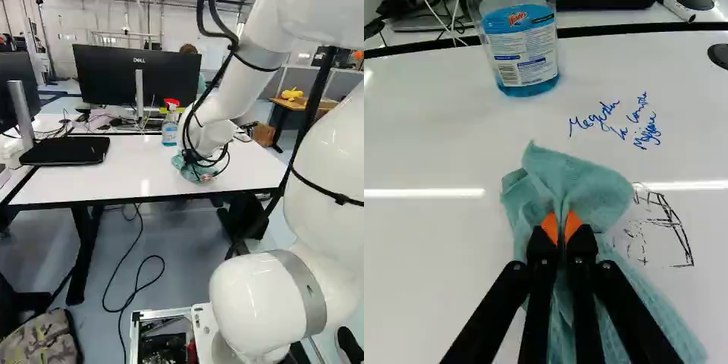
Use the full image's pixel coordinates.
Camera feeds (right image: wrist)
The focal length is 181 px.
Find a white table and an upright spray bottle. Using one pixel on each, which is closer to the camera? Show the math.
White table: pixel (424, 137), depth ≈ 28.9 cm
Upright spray bottle: pixel (523, 53), depth ≈ 25.4 cm
Compare the depths: 25.4 < 28.9
Closer to the camera: upright spray bottle
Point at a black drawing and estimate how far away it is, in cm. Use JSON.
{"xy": [681, 239], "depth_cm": 21.1}
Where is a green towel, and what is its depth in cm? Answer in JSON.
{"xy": [576, 182], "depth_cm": 18.0}
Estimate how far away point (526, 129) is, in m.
0.287
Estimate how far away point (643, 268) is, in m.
0.200
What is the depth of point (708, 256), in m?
0.202
